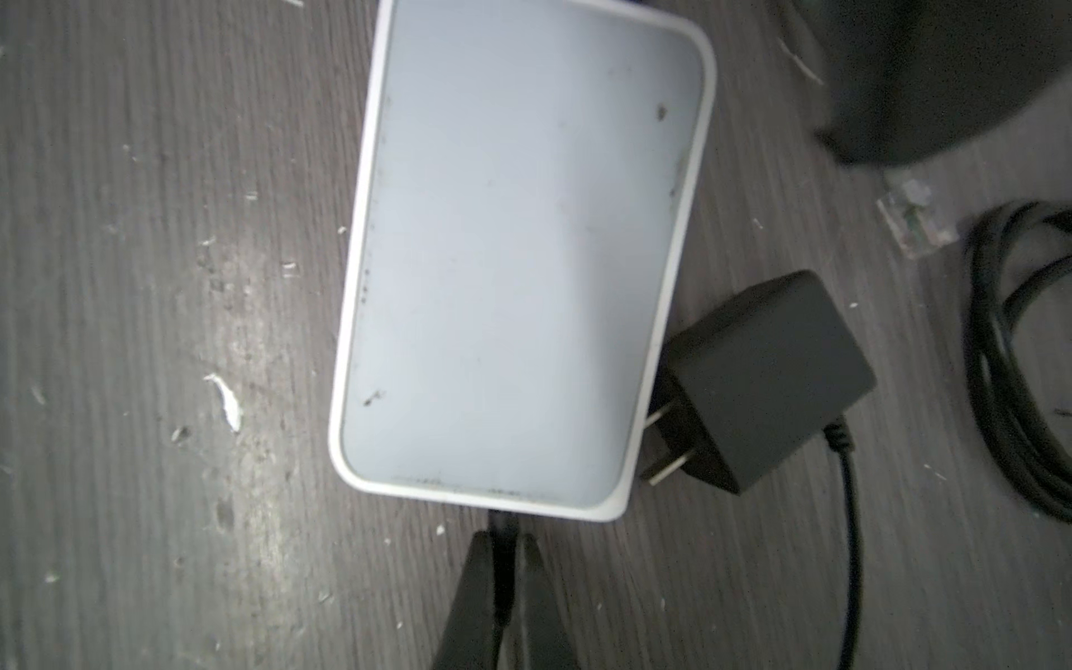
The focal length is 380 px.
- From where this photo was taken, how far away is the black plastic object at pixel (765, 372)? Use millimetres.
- It's 95 mm away.
